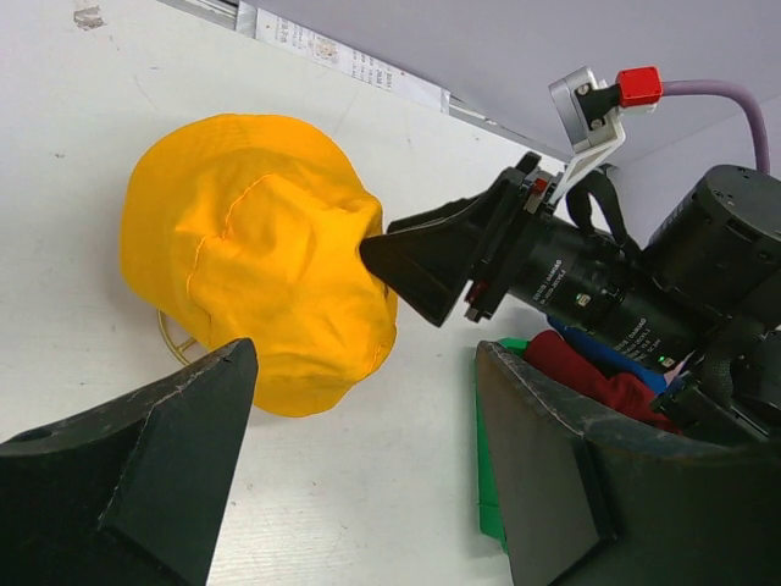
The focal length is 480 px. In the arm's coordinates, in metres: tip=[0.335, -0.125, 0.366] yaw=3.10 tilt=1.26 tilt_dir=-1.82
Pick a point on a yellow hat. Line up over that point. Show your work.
Yellow hat: at (248, 219)
Going straight down, the gripper lands at: (162, 416)
Error right in the image: about -0.006 m, after correcting for the viewing angle (in raw pixels, the point is right of the landing spot)
Error up in the image: about 0.095 m
Image right, in the arm's axes = (cos(yaw), sin(yaw)) = (cos(3.10), sin(3.10)) = (-0.999, 0.042)
Image up, in the arm's axes = (-sin(yaw), cos(yaw)) = (-0.042, -0.999)
Move = error right * image right + error up * image up = -0.006 * (-0.999, 0.042) + 0.095 * (-0.042, -0.999) = (0.002, -0.095) m
New position = tip + move = (0.335, -0.125) + (0.002, -0.095) = (0.337, -0.220) m
Length of the move = sqrt(0.002^2 + (-0.095)^2) = 0.095 m
Lined up before moving (within 0.02 m)? 0.095 >= 0.02, so no
